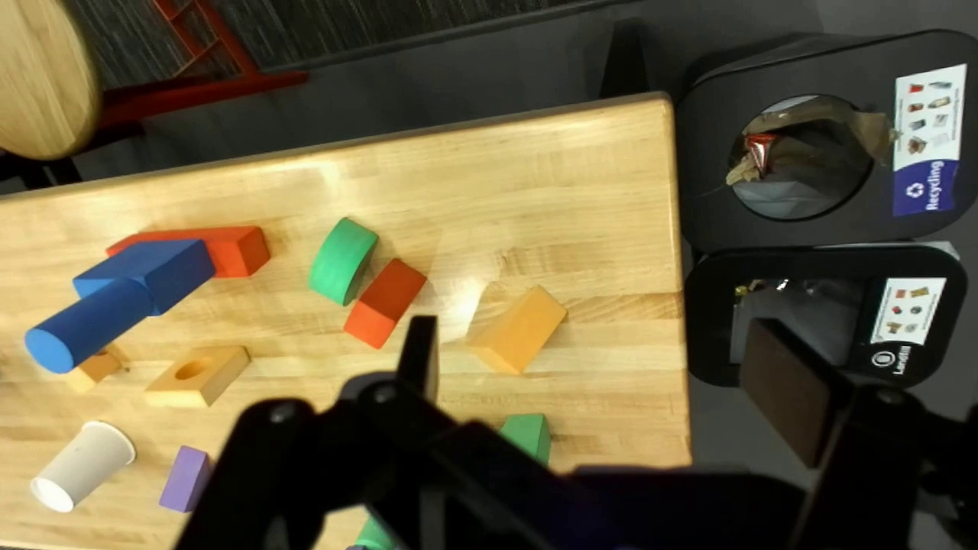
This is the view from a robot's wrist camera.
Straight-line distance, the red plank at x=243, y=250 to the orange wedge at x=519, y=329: 26.0 centimetres.
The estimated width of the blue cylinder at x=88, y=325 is 3.7 centimetres.
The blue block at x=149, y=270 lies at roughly 45.0 centimetres from the camera.
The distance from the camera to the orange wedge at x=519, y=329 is 47.7 centimetres.
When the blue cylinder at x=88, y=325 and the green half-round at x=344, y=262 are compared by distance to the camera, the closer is the blue cylinder.
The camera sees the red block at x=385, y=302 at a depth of 46.3 centimetres.
